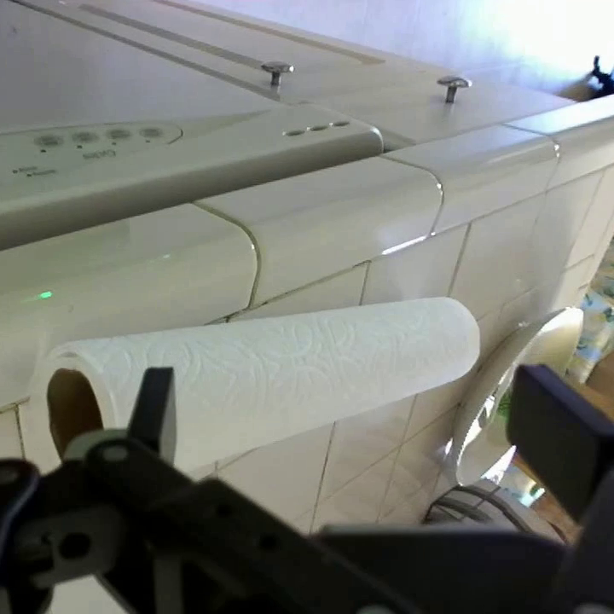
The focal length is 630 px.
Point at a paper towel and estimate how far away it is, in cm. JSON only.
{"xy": [276, 371], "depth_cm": 26.9}
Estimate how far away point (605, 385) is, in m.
1.615
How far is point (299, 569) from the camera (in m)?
0.078
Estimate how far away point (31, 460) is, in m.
0.267
